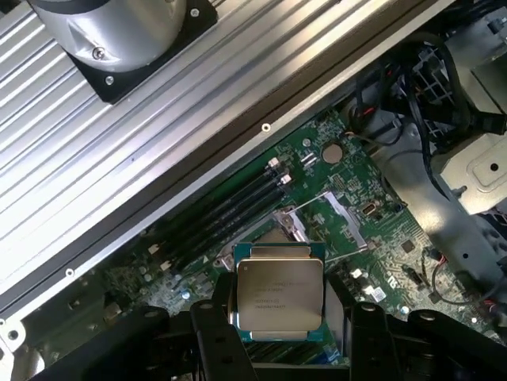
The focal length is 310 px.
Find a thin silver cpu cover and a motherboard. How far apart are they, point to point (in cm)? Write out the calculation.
Thin silver cpu cover: pixel (280, 290), depth ≈ 13.6 cm
Motherboard: pixel (314, 188), depth ≈ 31.8 cm
Gap in the image plane ≈ 6.9 cm
Depth gap = 31.8 − 13.6 = 18.2 cm
Straight-line distance = √(gap in the image plane² + depth gap²) = √(6.9² + 18.2²) = 19.5 cm
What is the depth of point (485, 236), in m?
0.32
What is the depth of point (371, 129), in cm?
33.3
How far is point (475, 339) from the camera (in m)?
0.09
